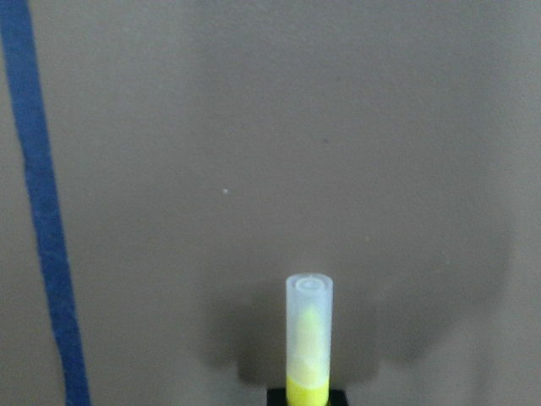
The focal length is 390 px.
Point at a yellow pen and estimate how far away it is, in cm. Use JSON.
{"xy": [308, 291], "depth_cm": 13.2}
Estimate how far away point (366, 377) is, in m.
0.15
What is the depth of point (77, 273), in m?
0.14
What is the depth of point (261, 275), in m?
0.14
